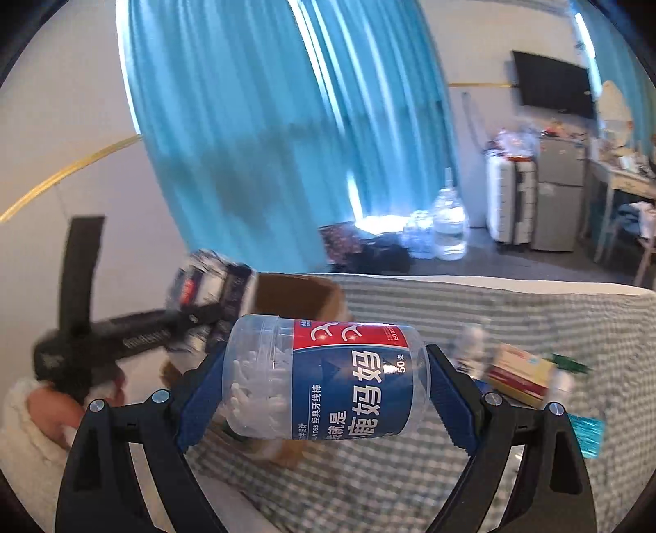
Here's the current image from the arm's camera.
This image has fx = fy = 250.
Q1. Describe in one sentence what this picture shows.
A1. A black gripper holds a clear plastic jar with a blue and red label above a checkered bed in a room with blue curtains.

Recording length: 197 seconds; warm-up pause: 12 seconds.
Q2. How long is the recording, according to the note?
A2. 197 seconds

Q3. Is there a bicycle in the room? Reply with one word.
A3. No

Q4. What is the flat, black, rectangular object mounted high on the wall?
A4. It is a television.

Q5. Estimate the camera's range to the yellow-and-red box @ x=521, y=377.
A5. 26.7 centimeters.

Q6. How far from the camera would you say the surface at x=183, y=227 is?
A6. 80.2 centimeters.

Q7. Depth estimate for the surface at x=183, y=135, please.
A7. 72.2 centimeters.

